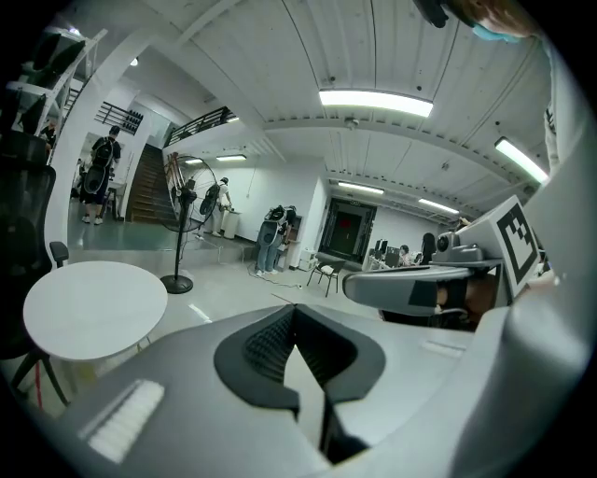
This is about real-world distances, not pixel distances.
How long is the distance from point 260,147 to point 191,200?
2969 mm

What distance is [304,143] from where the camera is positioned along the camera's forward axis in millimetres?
2812

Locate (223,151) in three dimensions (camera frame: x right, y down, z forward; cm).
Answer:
(-232.5, -275.2, 387.7)

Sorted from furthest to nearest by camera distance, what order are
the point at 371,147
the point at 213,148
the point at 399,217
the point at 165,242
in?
the point at 399,217
the point at 213,148
the point at 371,147
the point at 165,242

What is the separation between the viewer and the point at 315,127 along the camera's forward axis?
1944 mm

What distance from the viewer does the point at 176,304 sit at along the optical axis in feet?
3.432

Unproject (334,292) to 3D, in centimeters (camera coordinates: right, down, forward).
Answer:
(76.3, 109.6, 256.2)

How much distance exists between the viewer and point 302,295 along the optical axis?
7.018ft

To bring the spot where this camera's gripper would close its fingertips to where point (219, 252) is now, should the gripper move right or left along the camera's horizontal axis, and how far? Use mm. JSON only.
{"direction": "left", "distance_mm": 1394}

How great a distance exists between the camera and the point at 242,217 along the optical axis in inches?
154.78

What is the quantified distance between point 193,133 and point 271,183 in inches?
138.05

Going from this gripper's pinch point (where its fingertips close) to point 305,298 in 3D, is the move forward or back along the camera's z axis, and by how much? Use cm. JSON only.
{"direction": "forward", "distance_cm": 196.1}

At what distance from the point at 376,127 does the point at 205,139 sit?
161.52 inches

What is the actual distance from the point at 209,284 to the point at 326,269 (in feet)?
6.098

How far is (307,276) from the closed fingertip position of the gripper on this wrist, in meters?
3.184

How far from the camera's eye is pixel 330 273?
240.3 centimetres

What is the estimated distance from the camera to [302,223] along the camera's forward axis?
10.784 ft

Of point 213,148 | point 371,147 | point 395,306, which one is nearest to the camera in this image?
point 395,306

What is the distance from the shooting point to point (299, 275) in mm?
3099

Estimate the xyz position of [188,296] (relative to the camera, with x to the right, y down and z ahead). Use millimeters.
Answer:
(-1157, 658, 1251)

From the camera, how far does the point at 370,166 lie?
2.947 metres

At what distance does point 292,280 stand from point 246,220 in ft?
7.230

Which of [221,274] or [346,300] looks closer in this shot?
[221,274]

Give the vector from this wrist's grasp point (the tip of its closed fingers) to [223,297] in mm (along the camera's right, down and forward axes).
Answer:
(-861, 676, 1383)

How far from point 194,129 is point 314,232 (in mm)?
5460

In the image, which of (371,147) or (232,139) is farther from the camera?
(232,139)

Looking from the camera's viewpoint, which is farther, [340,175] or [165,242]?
[340,175]
